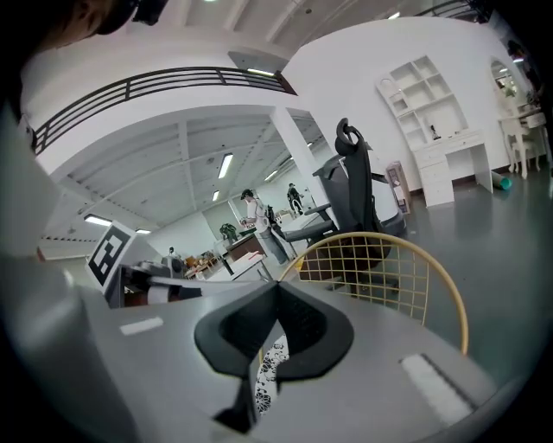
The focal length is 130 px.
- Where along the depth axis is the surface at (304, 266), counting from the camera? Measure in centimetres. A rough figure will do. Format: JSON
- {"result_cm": 44}
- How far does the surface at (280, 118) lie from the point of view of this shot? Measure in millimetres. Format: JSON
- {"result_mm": 1771}
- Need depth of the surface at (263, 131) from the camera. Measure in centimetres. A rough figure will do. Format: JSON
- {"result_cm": 272}
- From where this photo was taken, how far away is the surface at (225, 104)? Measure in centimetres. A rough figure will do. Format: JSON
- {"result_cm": 128}
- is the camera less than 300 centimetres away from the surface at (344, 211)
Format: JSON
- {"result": true}
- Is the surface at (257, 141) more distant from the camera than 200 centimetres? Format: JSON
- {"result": true}
